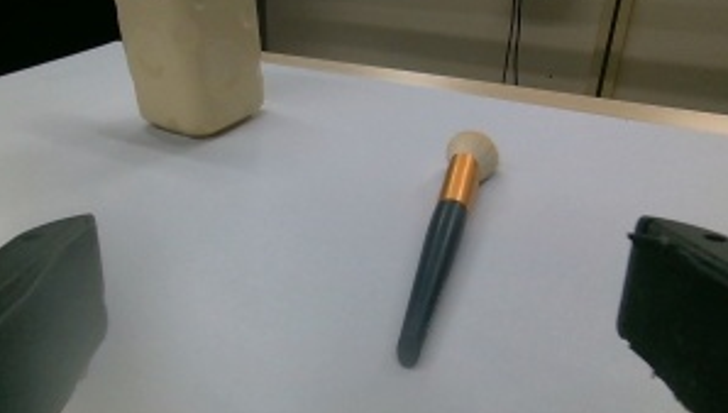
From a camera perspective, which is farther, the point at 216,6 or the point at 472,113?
the point at 472,113

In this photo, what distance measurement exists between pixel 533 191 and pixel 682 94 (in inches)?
50.98

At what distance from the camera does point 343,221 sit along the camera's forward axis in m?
0.288

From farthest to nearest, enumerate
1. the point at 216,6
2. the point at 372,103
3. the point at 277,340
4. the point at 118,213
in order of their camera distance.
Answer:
the point at 372,103, the point at 216,6, the point at 118,213, the point at 277,340

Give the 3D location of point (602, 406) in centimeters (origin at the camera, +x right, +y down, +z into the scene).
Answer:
(7.9, 6.7, 18.8)

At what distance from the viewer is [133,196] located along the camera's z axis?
31.2cm

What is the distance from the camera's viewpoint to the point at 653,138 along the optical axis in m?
0.373

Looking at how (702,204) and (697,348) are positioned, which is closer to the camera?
(697,348)

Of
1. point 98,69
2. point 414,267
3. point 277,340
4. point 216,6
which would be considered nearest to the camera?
point 277,340

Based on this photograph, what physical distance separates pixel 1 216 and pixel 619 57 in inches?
56.84

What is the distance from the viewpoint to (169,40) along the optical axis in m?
0.341

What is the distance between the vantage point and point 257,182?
0.327 metres

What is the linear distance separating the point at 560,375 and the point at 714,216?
15.2cm

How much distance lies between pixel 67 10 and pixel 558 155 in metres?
0.842

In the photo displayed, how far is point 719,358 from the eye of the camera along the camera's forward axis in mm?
73

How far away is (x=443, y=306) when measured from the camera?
229mm

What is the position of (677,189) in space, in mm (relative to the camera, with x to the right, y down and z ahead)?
(175, -10, 315)

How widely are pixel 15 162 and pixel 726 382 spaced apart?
0.410m

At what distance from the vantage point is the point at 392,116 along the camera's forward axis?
1.367ft

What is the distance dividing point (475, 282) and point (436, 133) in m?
0.167

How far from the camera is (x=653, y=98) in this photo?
141.0 centimetres

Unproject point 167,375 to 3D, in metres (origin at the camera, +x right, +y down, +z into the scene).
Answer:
(-0.074, 0.064, 0.195)

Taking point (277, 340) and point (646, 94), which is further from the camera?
point (646, 94)
